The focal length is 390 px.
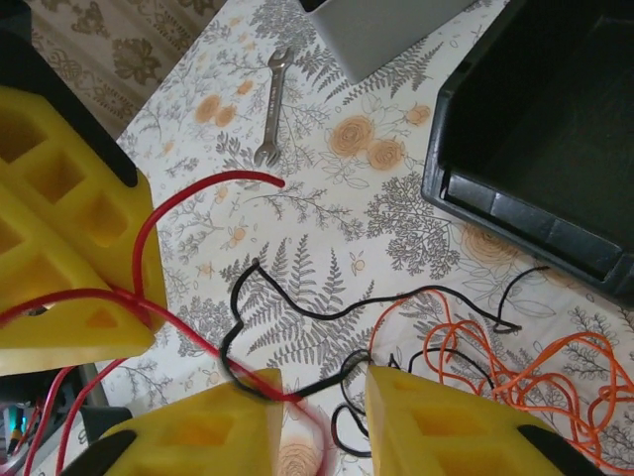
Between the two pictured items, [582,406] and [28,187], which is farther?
[582,406]

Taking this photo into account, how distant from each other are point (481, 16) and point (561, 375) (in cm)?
27.0

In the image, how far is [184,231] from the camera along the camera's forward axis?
1.271 ft

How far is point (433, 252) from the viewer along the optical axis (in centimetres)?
25.0

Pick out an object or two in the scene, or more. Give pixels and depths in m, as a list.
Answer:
- black bin (515, 212): 0.195 m
- flat metal wrench (268, 124): 0.380 m

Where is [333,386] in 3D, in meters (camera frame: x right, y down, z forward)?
(0.009, 0.096, 0.249)

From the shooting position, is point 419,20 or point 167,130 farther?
point 167,130

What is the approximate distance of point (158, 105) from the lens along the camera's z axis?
52.3 centimetres

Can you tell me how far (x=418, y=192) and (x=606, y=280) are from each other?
129mm

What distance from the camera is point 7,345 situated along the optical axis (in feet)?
0.229

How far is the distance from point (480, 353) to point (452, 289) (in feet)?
0.133

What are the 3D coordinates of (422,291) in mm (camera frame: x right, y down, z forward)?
(65, 34, 244)

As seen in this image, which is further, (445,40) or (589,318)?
(445,40)

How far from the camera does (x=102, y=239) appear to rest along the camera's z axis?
9.0cm

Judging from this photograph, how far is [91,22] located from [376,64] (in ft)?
1.418

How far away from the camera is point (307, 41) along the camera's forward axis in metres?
0.407

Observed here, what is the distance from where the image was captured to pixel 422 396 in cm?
7.4

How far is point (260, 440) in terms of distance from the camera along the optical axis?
6.5cm
